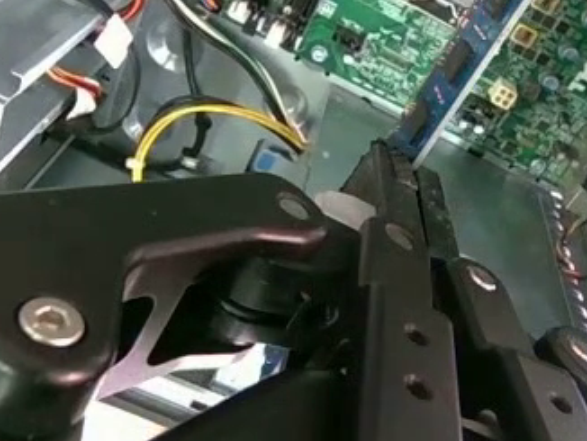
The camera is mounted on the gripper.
[request] 5 cm — is the spot at pixel (x=92, y=290) closer than that to the camera? (yes/no)
[reply] no
[request] Is the spot at pixel (x=386, y=114) nearer the camera than the spot at pixel (x=409, y=130), or is it the reverse? Reply in plain English.
[reply] Between the spot at pixel (x=386, y=114) and the spot at pixel (x=409, y=130), the one closer to the camera is the spot at pixel (x=409, y=130).
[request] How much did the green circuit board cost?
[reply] Can't tell from the photo.
[request] Is it the point at (x=497, y=18) or the spot at pixel (x=182, y=8) that's closer to the camera? Reply in plain English.
[reply] Comparing how far the point at (x=497, y=18) and the spot at pixel (x=182, y=8) are from the camera, the nearer is the point at (x=497, y=18).
[request] Could you check if the spot at pixel (x=141, y=240) is closer to the camera than 5 cm? (yes/no)
[reply] no
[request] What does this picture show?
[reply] A black robotic gripper is reaching into an open electronics case with circuit boards and coloured wires inside.
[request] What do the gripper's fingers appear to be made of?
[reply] They seem to be made of black-coated metal.
